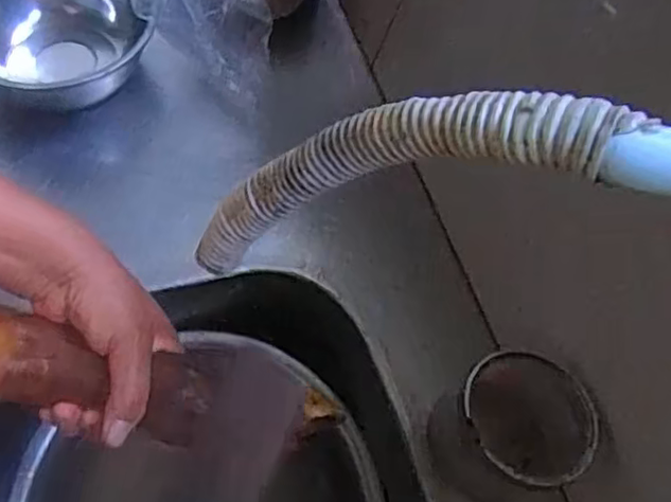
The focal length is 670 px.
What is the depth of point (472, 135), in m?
0.241
